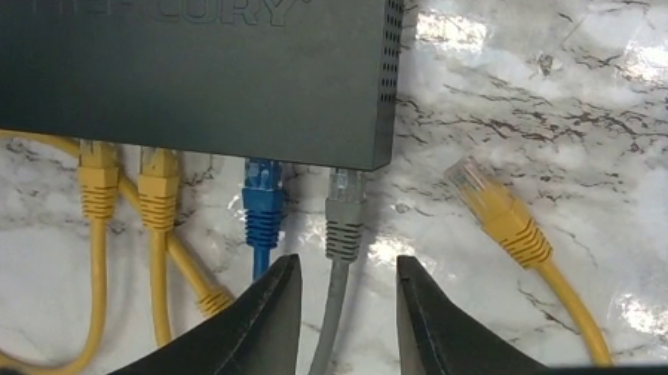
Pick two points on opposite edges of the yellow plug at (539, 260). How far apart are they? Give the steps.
Physical size ≈ 7.6 cm
Edge pixels: (458, 163), (602, 334)
Apparent size = √((602 − 458)² + (334 − 163)²) = 224 px
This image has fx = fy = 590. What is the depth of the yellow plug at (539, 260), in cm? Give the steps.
Distance = focal length × physical size / apparent size = 590 × 7.6 / 224 = 20.0 cm
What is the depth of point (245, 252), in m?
0.233
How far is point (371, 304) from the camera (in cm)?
22.2
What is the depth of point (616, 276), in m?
0.196
